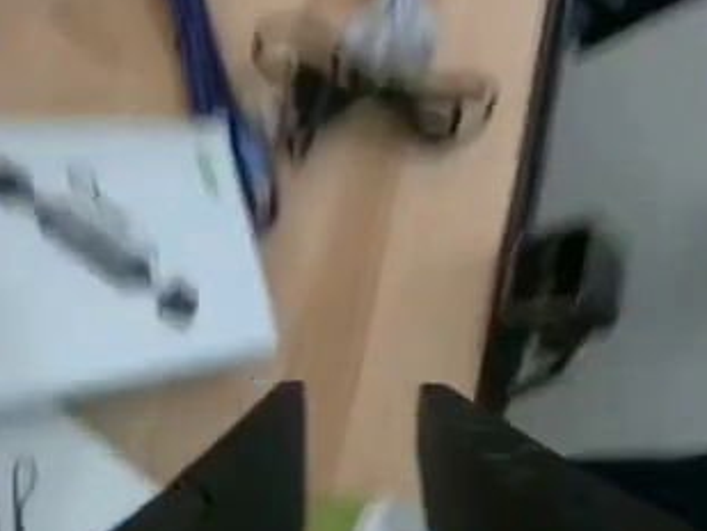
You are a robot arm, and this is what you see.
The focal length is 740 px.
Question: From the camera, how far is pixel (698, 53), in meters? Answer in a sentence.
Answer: Seen from the camera, pixel (698, 53) lies at a depth of 2.191 m.

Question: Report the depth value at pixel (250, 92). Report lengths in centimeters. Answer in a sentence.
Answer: From the lens, pixel (250, 92) is about 30.7 cm away.

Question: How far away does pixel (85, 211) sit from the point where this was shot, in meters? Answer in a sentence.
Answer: From the viewpoint of this photo, pixel (85, 211) is 0.234 m away.

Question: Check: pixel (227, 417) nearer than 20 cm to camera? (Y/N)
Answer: N

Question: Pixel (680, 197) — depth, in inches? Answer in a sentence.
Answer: From the viewpoint of this photo, pixel (680, 197) is 77.5 in away.

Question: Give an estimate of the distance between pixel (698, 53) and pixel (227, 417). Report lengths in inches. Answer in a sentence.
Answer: distance from pixel (698, 53) to pixel (227, 417) is roughly 89.4 in

